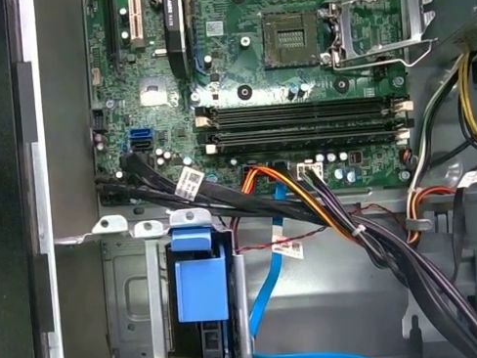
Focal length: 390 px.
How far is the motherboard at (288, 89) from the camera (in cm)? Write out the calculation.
Actual span ~ 24.3 cm
Edge pixels: (91, 89), (407, 89)
Span in the image = 407 - 91 = 316 px
Distance = focal length * actual span / span in the image = 390 * 24.3 / 316 = 30.0 cm
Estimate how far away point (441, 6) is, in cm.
25.8
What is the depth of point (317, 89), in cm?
29.7
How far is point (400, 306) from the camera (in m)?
0.32
